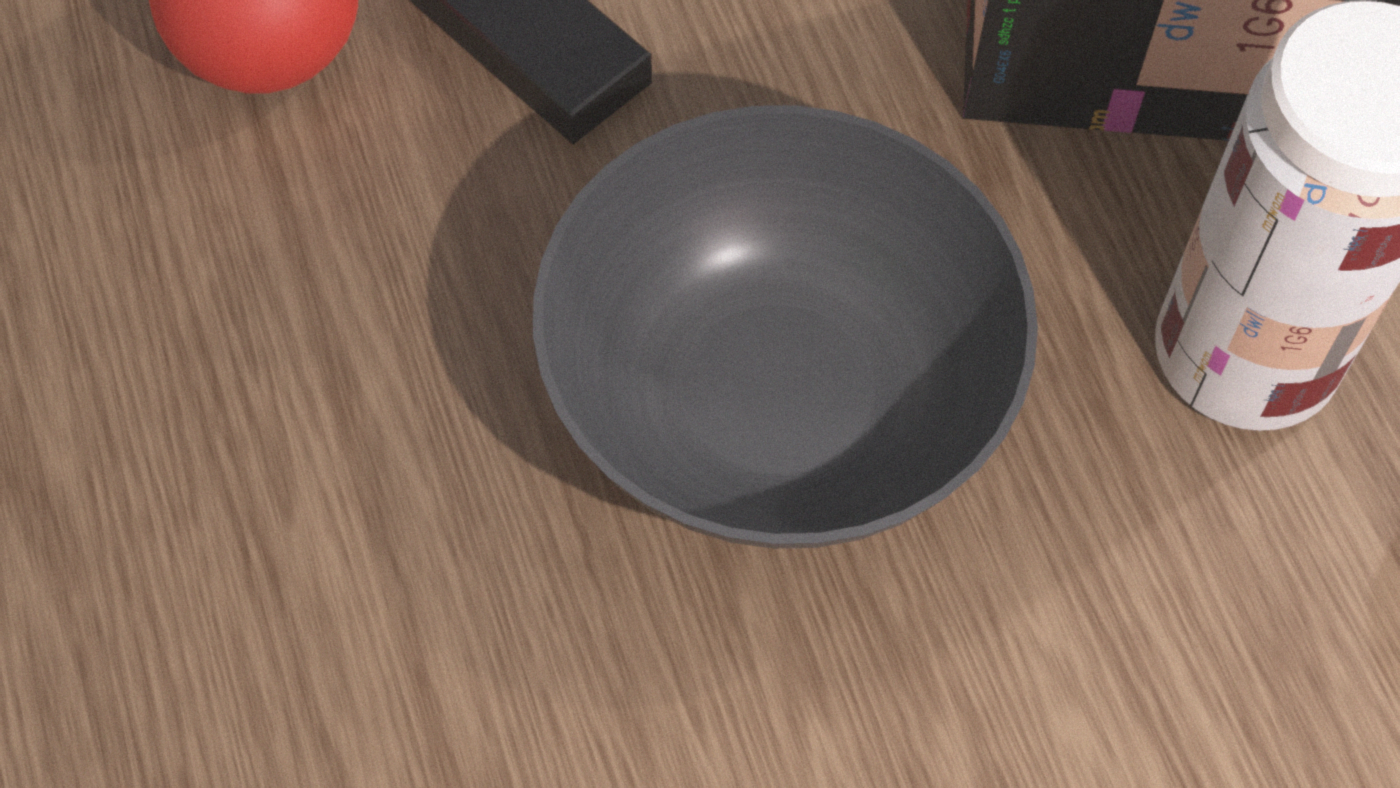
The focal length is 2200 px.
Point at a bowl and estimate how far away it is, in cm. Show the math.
Position in the image: (784, 326)
Opposite edges: (533, 327), (1037, 327)
Size in the image = 1037 − 533 = 504 px
Actual size ≈ 14.9 cm
Depth = focal length × actual size ÷ size in the image = 2200 × 14.9 ÷ 504 = 65.0 cm
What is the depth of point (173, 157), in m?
0.734
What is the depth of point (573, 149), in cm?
73.8
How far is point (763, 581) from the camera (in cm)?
66.6
